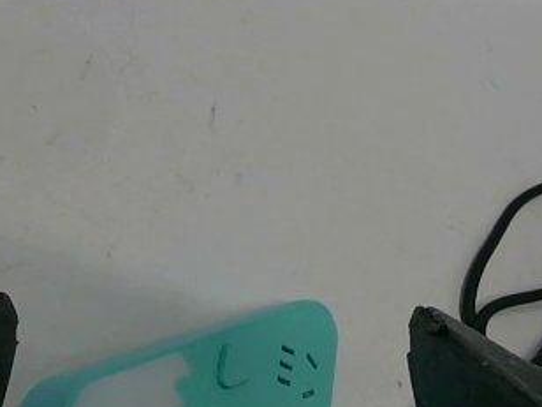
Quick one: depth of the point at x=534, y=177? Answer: 483 mm
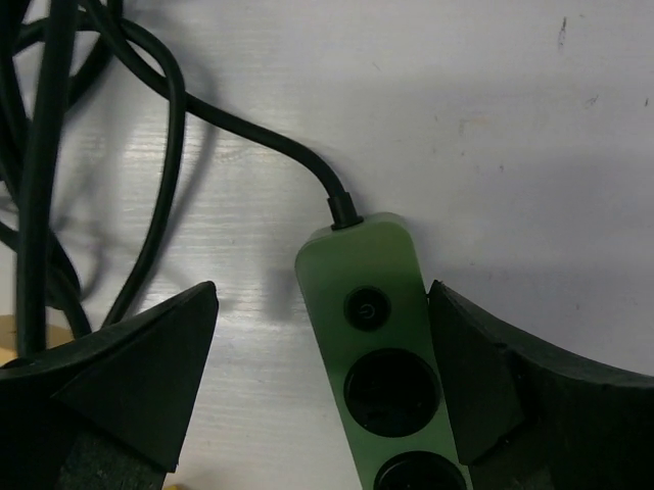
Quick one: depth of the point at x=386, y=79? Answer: 165 mm
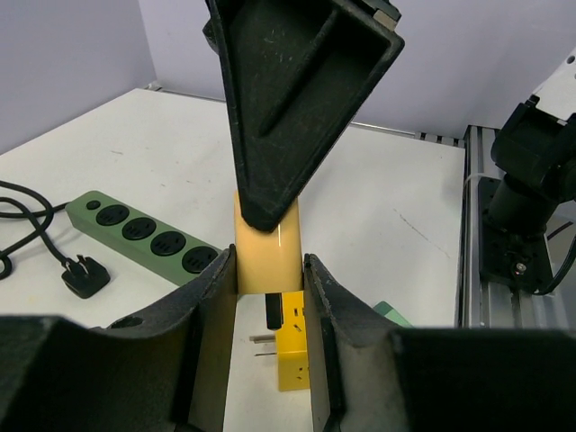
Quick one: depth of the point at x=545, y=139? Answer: 329 mm
